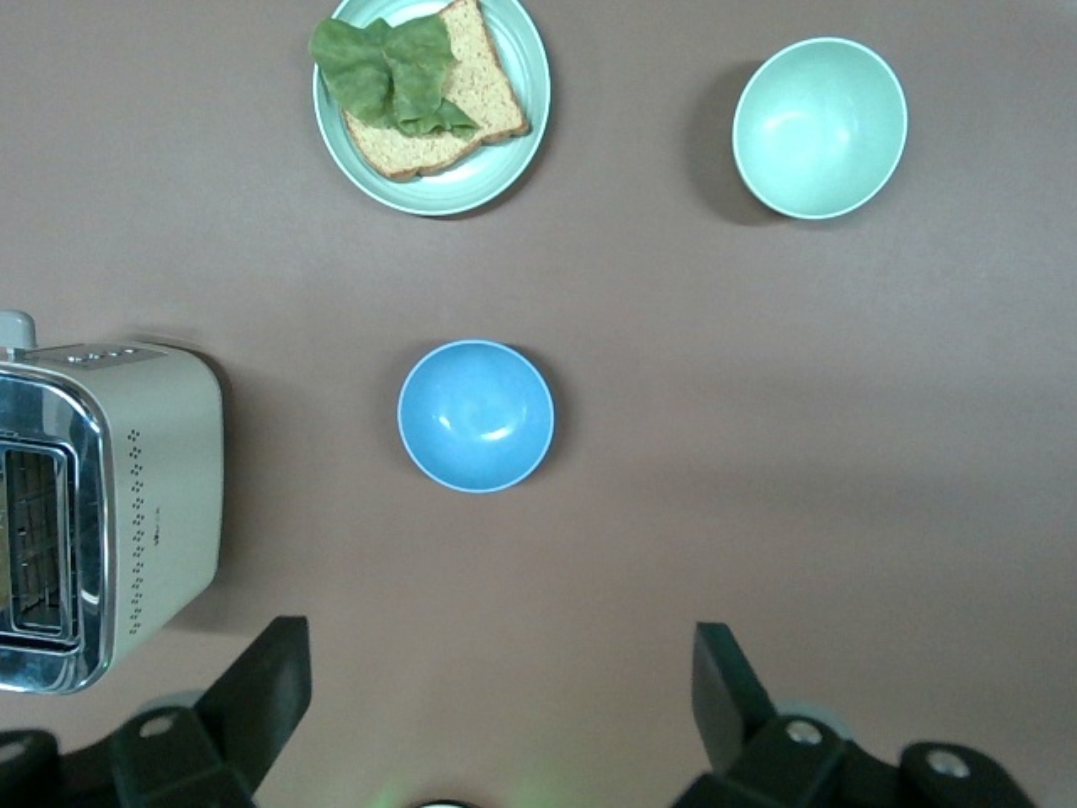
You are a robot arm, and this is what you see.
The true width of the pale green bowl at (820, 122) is 13 centimeters.
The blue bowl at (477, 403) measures 14 centimeters across.
